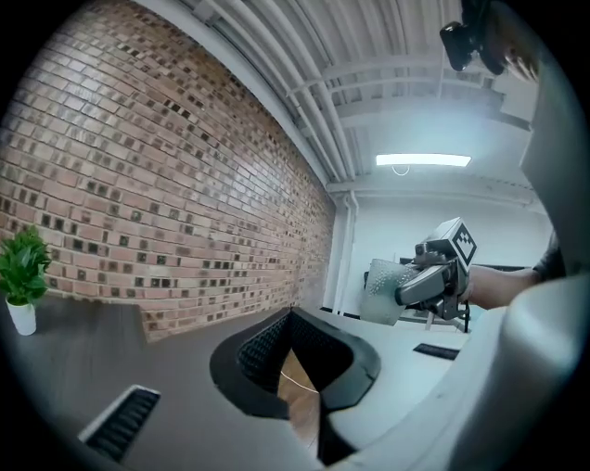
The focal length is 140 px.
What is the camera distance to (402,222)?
230.8cm

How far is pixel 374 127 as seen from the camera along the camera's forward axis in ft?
4.870

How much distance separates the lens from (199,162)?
644 millimetres

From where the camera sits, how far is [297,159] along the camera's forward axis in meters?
1.521

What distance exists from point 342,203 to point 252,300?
109.54 inches

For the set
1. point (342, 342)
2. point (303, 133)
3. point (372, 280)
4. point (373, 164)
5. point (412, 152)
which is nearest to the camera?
point (342, 342)

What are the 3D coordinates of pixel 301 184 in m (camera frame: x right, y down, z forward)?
(0.074, -0.623, 1.636)

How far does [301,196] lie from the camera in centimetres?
166.0

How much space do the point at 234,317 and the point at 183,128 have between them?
1.271m

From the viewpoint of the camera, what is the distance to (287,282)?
5.041 ft

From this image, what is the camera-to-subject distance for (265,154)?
108.2 centimetres

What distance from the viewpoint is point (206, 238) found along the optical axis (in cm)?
73.6

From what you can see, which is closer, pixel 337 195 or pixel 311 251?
pixel 311 251

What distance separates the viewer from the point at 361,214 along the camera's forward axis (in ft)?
8.738

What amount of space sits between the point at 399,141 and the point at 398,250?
6.032ft

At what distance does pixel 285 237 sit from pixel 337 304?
1858mm

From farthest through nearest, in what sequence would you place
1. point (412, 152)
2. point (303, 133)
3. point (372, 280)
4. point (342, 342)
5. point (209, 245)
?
point (303, 133)
point (412, 152)
point (209, 245)
point (372, 280)
point (342, 342)

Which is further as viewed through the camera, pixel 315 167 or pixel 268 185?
pixel 315 167

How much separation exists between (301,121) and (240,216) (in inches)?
59.58

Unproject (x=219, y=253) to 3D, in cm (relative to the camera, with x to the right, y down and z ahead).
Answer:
(-47.6, 11.4, 81.7)

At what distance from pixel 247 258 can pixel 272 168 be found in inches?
31.67

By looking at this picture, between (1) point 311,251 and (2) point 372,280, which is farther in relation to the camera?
(1) point 311,251

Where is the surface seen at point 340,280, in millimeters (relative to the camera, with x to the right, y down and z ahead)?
(865, 848, 2509)
